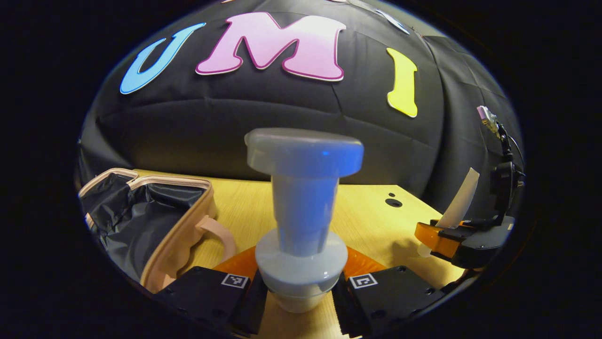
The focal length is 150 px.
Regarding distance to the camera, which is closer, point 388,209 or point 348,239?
point 348,239

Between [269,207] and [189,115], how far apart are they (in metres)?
0.325

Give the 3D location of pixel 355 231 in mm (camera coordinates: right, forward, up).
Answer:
(98, 264, -130)

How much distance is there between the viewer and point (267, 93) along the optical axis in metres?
0.289

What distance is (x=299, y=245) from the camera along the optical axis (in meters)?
0.068

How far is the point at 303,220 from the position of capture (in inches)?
2.43

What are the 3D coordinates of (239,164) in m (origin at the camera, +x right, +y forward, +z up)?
(-0.176, 0.388, 0.027)

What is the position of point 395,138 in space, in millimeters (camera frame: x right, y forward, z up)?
(290, 413, 123)

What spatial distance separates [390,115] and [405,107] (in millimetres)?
83

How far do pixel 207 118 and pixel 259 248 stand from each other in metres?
0.353

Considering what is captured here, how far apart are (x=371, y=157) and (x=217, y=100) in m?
0.457

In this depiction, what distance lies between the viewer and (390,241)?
0.231 metres

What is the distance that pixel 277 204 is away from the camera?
0.209 feet

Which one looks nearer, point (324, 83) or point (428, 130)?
point (324, 83)

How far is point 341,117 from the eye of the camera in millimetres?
354

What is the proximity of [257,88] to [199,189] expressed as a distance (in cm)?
26.3

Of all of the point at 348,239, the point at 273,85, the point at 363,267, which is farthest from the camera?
the point at 273,85

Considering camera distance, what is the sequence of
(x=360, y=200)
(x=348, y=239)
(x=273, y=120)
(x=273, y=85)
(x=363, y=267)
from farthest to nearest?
(x=360, y=200) → (x=273, y=120) → (x=273, y=85) → (x=348, y=239) → (x=363, y=267)

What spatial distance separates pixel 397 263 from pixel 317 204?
242mm

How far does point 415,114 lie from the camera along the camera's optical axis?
1.253ft

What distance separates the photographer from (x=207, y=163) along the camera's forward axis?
374mm

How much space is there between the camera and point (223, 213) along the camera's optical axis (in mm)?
270

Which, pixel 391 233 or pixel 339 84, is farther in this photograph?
pixel 339 84
